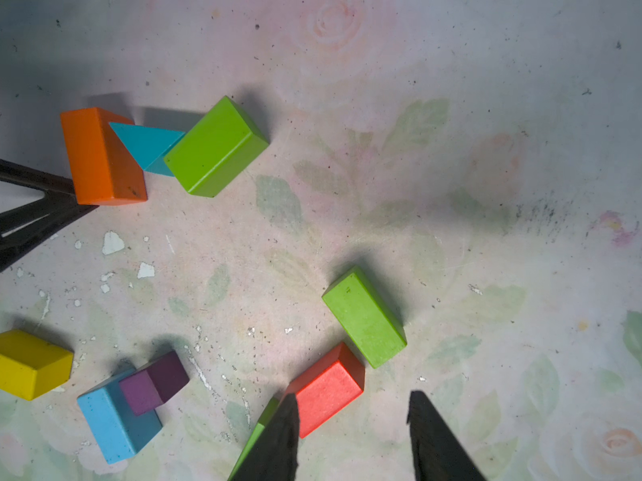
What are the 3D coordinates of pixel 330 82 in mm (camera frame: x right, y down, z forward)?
(8, -109, 203)

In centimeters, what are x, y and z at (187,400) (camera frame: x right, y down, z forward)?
(-11.6, 13.2, 24.8)

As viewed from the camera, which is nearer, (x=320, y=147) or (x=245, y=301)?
(x=320, y=147)

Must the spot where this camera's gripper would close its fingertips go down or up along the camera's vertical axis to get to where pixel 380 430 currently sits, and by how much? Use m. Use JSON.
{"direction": "down", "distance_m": 0.096}

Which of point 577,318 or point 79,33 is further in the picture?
point 79,33

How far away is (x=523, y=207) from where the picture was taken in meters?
0.186

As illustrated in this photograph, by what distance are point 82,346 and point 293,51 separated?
0.973 ft

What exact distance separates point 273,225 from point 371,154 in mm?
92

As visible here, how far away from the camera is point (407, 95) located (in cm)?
19.4

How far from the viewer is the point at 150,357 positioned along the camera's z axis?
25.1 centimetres

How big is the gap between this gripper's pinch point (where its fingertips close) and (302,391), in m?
0.117

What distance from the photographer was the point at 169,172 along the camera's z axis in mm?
217

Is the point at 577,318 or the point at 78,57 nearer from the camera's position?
the point at 577,318

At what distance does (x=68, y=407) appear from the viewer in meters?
0.271

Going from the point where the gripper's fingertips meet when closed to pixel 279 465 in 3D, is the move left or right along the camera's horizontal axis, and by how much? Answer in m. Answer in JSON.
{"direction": "left", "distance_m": 0.020}

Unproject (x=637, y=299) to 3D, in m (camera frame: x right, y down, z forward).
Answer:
(0.234, 0.040, 0.177)

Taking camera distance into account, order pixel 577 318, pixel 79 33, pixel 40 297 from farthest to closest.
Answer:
pixel 40 297
pixel 79 33
pixel 577 318

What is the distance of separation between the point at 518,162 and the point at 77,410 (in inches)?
16.75

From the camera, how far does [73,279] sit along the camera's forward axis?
0.257 metres

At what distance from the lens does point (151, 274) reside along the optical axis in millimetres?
243

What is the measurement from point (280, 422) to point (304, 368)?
156 millimetres

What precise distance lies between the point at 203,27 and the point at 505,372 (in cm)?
33.9

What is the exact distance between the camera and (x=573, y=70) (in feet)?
0.567

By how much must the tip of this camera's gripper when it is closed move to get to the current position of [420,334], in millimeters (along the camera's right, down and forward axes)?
(70, 18, 114)

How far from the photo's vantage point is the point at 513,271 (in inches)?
7.51

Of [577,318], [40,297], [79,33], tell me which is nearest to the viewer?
[577,318]

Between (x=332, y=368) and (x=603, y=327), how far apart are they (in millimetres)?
205
